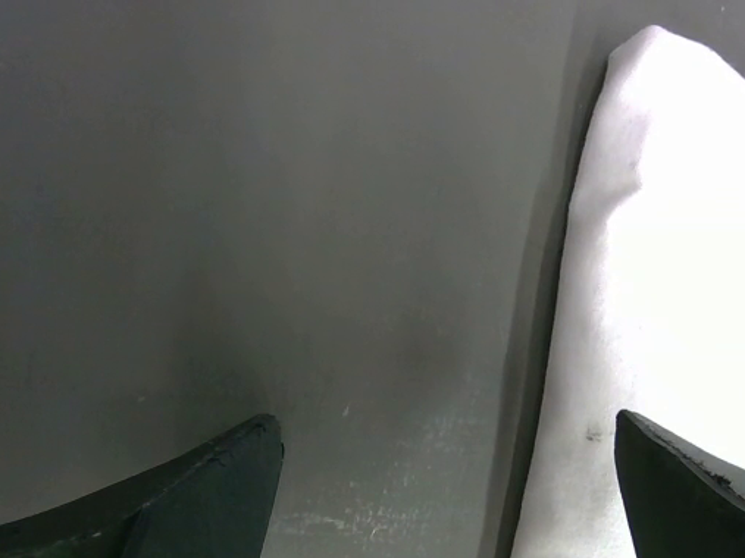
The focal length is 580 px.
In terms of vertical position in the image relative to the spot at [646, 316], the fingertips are further down.
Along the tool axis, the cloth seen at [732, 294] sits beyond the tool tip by 2.4 inches.
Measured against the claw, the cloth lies right.
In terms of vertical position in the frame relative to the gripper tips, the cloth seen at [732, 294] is further up.
